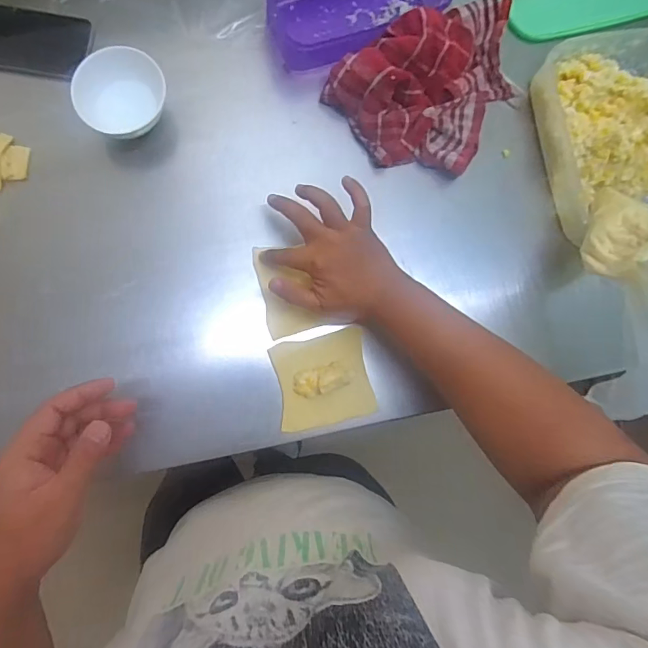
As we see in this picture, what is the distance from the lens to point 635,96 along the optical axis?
548mm

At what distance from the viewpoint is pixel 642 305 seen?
0.451 m

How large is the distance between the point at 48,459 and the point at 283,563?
191 millimetres

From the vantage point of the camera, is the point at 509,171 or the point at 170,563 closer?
the point at 170,563

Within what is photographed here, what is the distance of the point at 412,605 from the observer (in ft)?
0.826

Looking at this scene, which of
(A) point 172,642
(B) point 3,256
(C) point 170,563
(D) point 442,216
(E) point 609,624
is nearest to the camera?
(E) point 609,624

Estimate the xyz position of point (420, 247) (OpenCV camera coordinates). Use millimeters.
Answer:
(115, -97, 562)

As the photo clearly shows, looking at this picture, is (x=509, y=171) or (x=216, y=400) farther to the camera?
(x=509, y=171)

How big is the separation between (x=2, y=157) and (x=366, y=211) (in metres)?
0.420

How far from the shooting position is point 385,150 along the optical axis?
0.525 m

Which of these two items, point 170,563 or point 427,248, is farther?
point 427,248

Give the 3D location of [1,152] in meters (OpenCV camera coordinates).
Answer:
(-0.375, -0.199, 0.456)

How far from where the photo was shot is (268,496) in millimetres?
455

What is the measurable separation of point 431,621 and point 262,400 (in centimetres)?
29.0

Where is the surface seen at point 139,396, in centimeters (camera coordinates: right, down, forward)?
(-20.7, 8.0, 46.6)

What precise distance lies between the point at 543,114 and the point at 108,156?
0.539 metres

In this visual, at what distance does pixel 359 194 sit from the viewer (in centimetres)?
45.6

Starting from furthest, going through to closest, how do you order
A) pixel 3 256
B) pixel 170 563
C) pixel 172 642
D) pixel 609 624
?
pixel 3 256 → pixel 170 563 → pixel 172 642 → pixel 609 624

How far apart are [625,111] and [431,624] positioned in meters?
0.596

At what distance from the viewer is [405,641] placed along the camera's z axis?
0.761 ft

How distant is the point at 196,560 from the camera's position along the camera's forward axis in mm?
371

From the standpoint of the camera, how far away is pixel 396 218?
1.833 feet

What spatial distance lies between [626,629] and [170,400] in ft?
1.320
